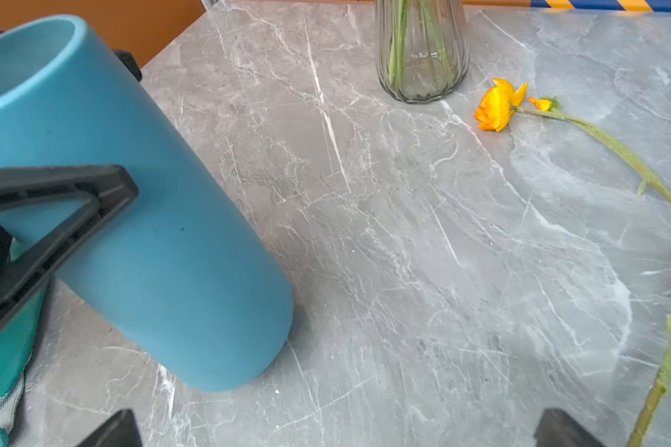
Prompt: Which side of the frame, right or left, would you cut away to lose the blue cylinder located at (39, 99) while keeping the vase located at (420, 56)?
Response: Left

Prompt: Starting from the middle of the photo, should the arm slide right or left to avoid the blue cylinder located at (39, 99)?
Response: Right

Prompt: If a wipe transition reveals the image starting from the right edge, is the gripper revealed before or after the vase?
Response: After

